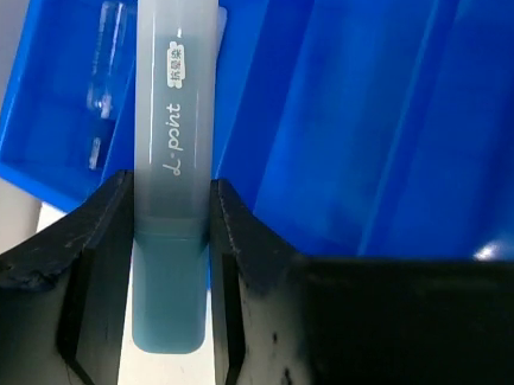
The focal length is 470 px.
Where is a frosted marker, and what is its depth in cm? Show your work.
Location: (173, 71)
Opposite edges: (136, 159), (211, 162)
Apparent span = sqrt((211 - 136)^2 + (162 - 159)^2) = 75 px
Physical span: about 2.2 cm
Depth = focal length * physical span / apparent span = 470 * 2.2 / 75 = 13.8 cm
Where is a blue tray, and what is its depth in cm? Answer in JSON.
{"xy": [37, 143], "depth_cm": 34.5}
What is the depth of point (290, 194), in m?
0.292
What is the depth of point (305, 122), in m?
0.292
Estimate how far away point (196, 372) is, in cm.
31.7
